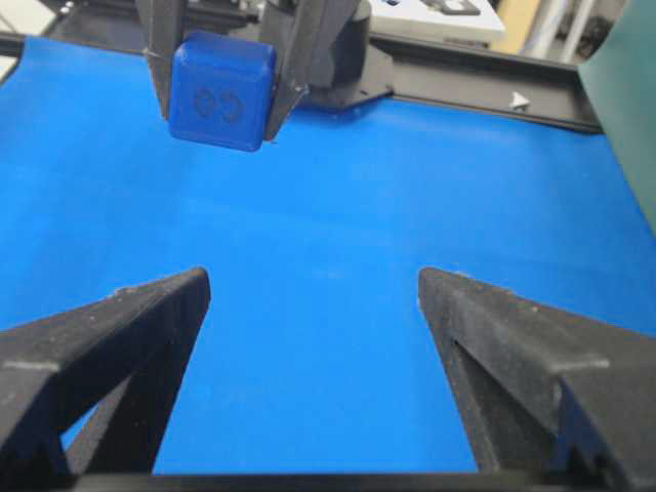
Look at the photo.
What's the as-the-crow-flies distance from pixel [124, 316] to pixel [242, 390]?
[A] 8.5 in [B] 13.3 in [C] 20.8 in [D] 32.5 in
B
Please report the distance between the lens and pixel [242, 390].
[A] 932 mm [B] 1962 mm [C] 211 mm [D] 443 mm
D
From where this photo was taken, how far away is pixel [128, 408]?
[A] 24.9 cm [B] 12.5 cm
B
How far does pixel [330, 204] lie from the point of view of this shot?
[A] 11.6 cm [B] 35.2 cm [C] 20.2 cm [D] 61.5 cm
D
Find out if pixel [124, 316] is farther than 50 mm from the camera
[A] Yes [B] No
A
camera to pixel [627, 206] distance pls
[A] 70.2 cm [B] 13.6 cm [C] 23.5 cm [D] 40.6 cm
A
